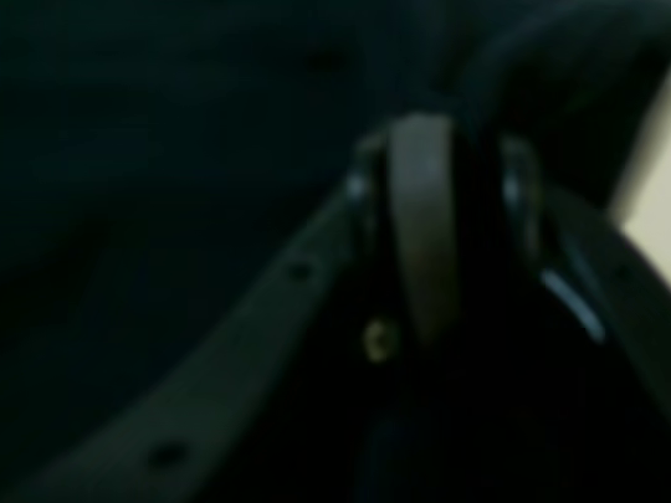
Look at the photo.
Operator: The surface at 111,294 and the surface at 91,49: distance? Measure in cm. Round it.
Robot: About 8 centimetres.
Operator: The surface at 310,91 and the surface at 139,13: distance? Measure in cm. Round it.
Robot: About 6 centimetres.
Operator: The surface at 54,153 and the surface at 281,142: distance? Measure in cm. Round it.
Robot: About 6 centimetres.
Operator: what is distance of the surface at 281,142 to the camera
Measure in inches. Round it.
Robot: Depth: 8 inches.
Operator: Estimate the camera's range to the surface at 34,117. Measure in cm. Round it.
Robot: Close to 22 centimetres.
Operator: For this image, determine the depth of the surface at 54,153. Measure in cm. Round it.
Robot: It's about 22 centimetres away.
